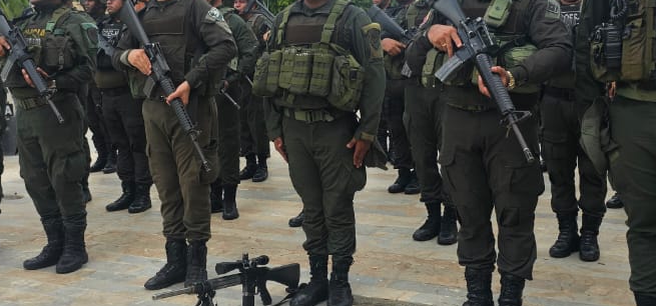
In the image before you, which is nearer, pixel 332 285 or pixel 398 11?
pixel 332 285

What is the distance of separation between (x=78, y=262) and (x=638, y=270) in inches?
149

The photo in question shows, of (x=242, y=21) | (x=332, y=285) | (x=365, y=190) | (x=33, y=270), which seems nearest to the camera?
(x=332, y=285)

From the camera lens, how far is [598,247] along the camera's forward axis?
563 cm

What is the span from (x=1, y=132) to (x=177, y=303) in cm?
236

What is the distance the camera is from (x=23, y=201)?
8295 millimetres

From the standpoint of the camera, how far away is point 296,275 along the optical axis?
15.6 ft

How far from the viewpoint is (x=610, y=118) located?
3.80 metres

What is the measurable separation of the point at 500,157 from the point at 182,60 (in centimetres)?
217

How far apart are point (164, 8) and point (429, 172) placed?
240 cm

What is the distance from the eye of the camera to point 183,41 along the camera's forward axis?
504 cm

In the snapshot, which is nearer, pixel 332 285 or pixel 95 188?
pixel 332 285

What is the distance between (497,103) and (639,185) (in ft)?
2.40

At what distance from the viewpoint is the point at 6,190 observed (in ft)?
29.4

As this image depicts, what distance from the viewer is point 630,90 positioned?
3.64 m

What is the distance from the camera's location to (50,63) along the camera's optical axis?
218 inches

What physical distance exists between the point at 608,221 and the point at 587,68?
9.78 ft

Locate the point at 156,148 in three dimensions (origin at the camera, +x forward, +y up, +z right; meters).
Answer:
(5.11, 0.03, -1.12)

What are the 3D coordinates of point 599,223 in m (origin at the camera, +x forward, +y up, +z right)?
(5.58, -0.48, 1.86)

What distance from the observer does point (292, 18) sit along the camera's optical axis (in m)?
4.59

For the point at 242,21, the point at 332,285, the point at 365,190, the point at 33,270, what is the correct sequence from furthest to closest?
1. the point at 365,190
2. the point at 242,21
3. the point at 33,270
4. the point at 332,285

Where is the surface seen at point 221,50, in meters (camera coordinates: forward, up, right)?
(4.91, 0.65, -0.67)
